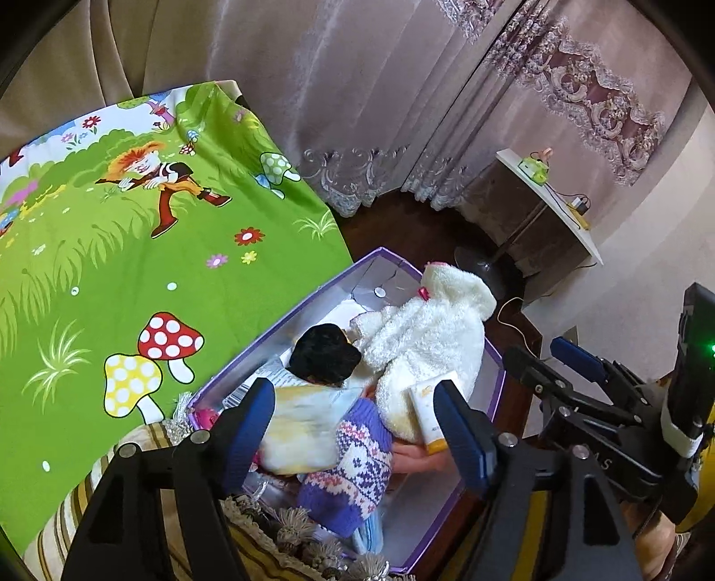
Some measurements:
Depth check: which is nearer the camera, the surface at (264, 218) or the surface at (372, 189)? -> the surface at (264, 218)
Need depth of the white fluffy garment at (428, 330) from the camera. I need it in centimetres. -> 29 cm
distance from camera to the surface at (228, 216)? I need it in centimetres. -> 30 cm
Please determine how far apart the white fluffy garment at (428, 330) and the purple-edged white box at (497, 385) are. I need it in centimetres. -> 14 cm
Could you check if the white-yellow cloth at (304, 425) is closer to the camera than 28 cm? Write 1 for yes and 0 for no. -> 1
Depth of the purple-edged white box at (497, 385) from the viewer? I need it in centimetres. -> 32 cm
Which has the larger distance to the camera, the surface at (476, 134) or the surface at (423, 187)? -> the surface at (423, 187)
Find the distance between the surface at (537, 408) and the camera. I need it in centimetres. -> 101 cm
